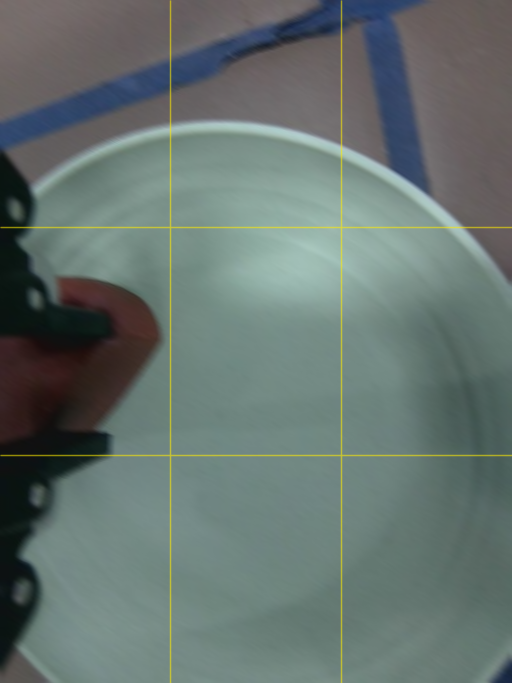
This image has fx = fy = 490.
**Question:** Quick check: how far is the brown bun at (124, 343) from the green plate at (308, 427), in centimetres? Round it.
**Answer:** 7 centimetres.

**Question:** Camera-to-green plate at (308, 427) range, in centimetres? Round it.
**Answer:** 18 centimetres.

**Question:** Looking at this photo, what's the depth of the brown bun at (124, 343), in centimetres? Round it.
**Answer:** 16 centimetres.

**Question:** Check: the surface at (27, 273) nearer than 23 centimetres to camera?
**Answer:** Yep.

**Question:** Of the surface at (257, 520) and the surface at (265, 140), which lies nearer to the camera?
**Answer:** The surface at (265, 140).

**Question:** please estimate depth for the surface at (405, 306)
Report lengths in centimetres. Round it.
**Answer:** 16 centimetres.

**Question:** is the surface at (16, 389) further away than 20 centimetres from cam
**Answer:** Nope.

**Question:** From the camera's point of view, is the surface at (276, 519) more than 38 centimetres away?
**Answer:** Nope.

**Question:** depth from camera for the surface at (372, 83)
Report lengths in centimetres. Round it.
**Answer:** 16 centimetres.

